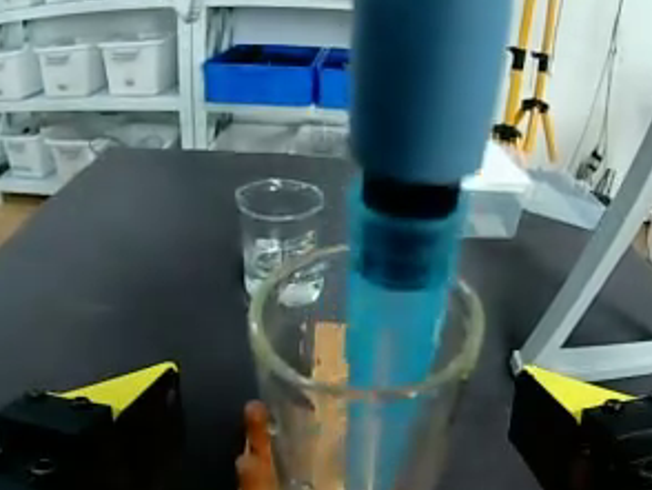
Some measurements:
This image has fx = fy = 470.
The range from the camera to point x=118, y=362 is thirty centimetres.
Point x=610, y=100 is at a depth of two hundred thirteen centimetres.
The picture puts point x=311, y=92 at a depth of one hundred sixty-five centimetres.
The distance from the camera to point x=559, y=284 is forty centimetres.
Between point x=178, y=344 and point x=595, y=145, the nearer to the camera turns out to be point x=178, y=344.
